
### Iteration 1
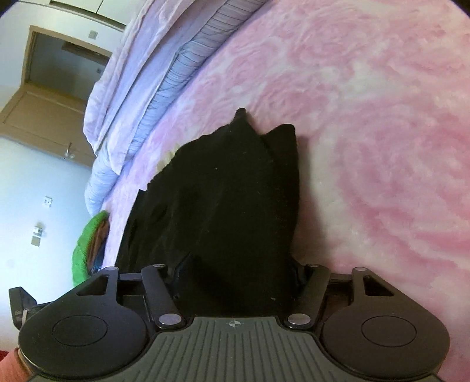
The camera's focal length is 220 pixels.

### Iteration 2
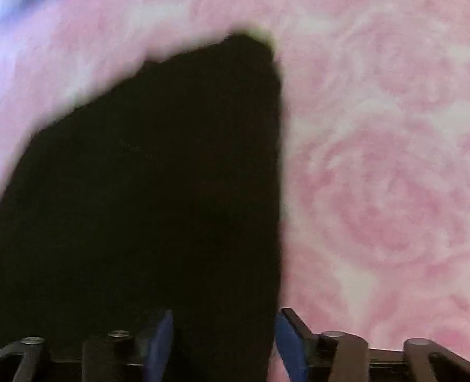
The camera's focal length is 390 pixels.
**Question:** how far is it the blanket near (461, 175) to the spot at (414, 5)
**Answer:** 0.24 m

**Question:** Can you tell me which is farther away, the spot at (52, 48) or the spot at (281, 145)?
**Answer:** the spot at (52, 48)

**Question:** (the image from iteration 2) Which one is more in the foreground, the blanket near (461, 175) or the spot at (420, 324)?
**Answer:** the spot at (420, 324)

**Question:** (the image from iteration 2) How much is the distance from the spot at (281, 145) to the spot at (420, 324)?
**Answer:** 0.16 m

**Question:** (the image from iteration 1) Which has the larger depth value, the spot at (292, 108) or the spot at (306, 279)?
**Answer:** the spot at (292, 108)

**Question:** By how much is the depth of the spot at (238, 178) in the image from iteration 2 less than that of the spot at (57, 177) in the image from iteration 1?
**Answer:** 1.19 m

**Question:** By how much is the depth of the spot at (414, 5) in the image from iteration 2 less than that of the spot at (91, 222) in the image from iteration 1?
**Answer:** 0.47 m

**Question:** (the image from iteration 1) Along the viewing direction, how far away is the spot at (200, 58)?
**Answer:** 0.45 m

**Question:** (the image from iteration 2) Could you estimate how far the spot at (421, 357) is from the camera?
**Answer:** 0.08 m

